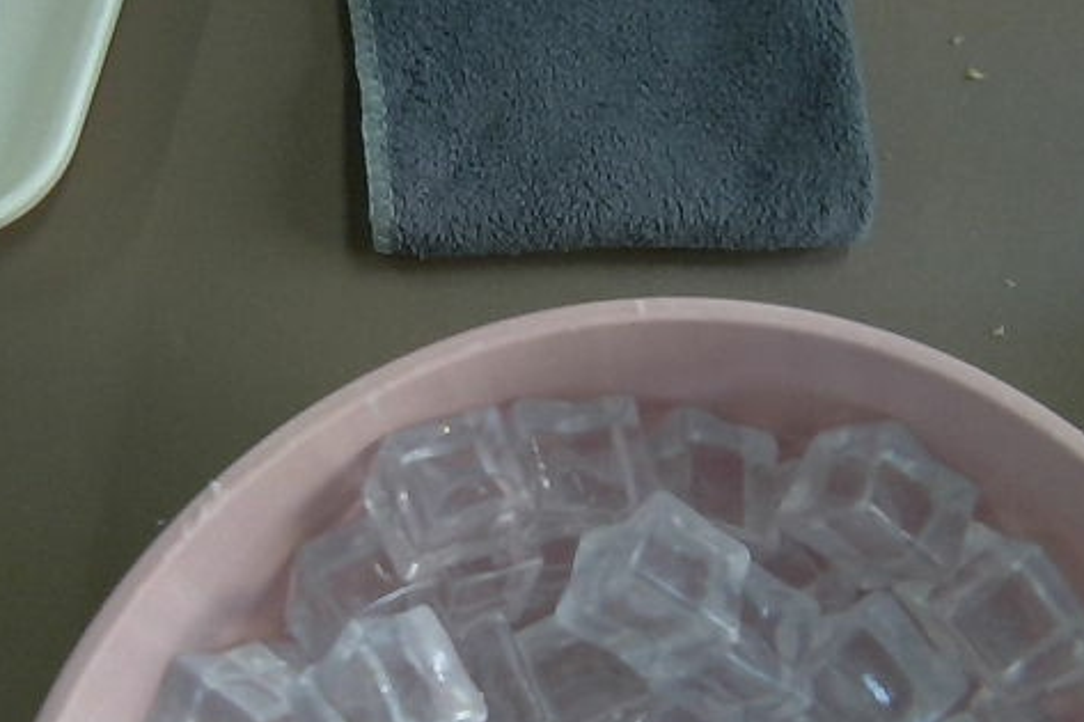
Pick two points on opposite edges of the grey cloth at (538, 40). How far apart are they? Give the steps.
Actual size ≈ 12.0 cm
Edges: (355, 44), (850, 34)
Apparent size = sqrt((850 - 355)^2 + (44 - 34)^2) = 495 px
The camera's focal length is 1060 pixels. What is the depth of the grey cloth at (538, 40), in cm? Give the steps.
Distance from the camera = focal length * actual size / apparent size = 1060 * 12.0 / 495 = 25.7 cm
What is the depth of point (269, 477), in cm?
15.5
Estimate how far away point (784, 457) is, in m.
0.193
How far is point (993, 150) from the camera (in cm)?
27.4
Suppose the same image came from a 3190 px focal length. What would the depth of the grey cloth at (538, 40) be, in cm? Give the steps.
Distance from the camera = focal length * actual size / apparent size = 3190 * 12.0 / 495 = 77.3 cm
